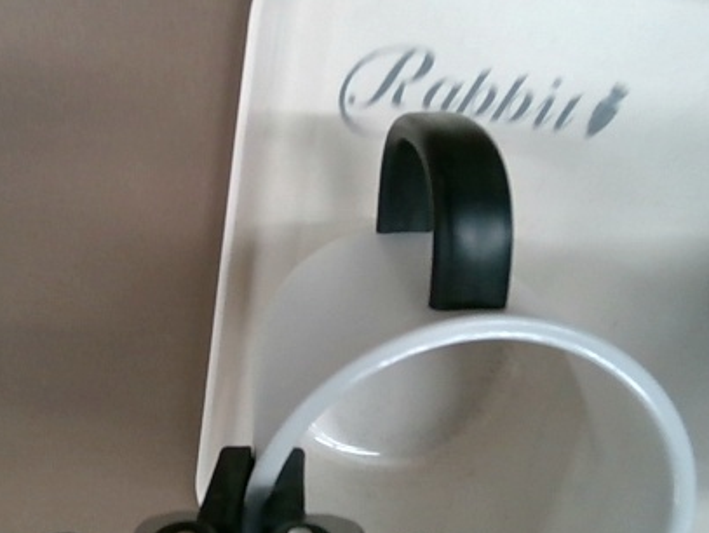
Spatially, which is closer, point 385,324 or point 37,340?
point 385,324

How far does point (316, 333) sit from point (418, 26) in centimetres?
10.0

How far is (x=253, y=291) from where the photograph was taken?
0.719ft

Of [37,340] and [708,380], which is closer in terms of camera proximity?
[37,340]

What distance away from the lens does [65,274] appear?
0.709ft

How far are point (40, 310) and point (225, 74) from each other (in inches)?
3.96

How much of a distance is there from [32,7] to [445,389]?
0.169 m

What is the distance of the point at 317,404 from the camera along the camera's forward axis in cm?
13.2

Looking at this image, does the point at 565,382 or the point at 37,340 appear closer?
the point at 565,382

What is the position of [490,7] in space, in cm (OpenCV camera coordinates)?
(3.9, -7.5, 19.7)

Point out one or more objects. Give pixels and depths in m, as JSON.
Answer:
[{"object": "cup", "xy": [490, 478], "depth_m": 0.200}]

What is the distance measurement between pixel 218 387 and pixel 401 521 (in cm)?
7.3

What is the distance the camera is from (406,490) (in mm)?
212

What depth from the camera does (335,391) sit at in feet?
0.427

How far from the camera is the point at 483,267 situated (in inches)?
5.10

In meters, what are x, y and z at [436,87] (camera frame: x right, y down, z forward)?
(0.024, -0.053, 0.203)

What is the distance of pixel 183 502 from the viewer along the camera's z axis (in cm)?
24.9

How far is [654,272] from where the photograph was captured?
233 millimetres
